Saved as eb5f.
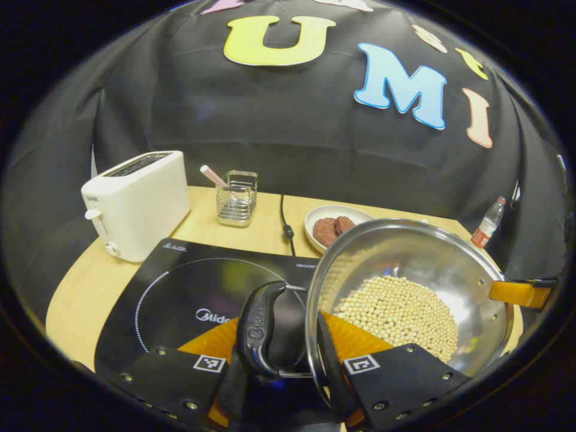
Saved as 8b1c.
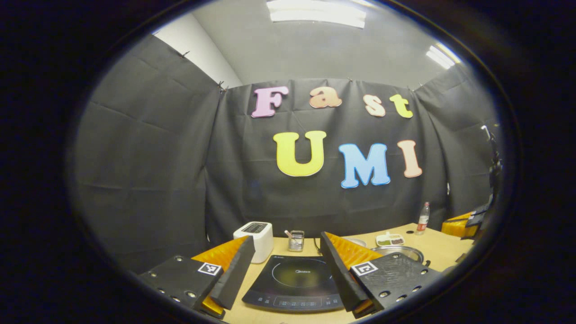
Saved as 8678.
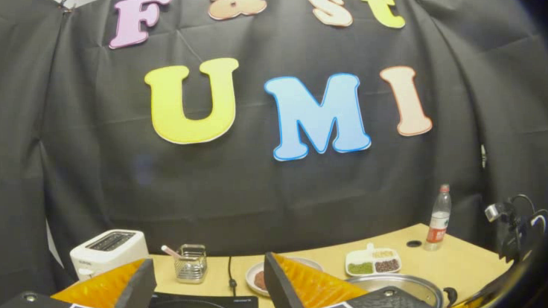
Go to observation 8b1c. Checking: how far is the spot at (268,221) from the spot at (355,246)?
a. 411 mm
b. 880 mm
b

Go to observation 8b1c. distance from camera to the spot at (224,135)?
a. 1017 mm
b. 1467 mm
a

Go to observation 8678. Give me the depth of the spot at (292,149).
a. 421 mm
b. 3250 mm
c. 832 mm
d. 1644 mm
c

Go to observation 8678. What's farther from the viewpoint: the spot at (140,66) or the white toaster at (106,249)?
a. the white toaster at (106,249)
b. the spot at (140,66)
b

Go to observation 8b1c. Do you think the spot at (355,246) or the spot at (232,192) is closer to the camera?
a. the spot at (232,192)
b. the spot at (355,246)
b

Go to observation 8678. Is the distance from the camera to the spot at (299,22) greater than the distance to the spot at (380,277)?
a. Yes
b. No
a

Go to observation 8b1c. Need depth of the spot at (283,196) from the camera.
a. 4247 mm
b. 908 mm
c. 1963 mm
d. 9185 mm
b

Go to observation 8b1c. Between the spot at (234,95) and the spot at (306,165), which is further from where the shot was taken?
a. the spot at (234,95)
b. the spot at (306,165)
a

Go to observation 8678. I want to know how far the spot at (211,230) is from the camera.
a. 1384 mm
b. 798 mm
b

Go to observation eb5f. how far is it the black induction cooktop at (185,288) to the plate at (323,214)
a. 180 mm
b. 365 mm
b

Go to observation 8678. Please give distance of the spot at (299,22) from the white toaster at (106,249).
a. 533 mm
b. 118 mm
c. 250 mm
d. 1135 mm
d

